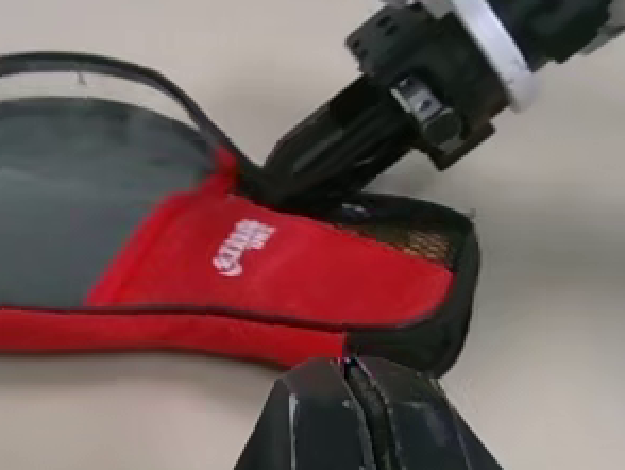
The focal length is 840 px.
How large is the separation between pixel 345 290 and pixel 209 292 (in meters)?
0.051

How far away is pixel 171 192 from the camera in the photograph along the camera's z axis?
0.378 m

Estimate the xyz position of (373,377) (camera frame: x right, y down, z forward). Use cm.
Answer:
(0.6, 1.5, 8.5)

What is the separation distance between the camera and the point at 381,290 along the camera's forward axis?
0.314 m

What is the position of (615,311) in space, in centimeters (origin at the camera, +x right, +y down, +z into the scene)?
(11.9, 3.1, 33.4)

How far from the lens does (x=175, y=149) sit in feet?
1.326

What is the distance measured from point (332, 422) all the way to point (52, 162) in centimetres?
34.6

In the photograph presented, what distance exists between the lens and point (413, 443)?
72mm

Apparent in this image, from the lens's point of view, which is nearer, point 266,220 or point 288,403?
point 288,403

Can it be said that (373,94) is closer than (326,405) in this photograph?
No

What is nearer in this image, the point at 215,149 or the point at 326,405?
the point at 326,405

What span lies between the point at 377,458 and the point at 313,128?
0.951 feet

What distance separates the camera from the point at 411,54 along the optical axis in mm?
323

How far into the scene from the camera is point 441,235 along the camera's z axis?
0.348 metres

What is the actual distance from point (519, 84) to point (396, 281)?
8.5 centimetres

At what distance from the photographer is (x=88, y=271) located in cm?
33.5

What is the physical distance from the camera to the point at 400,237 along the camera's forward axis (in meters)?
0.346

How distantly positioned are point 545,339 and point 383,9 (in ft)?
0.467

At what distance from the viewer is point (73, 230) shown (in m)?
0.356

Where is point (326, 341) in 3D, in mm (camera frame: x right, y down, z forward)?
(5, 37, 290)

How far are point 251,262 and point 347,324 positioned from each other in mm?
53
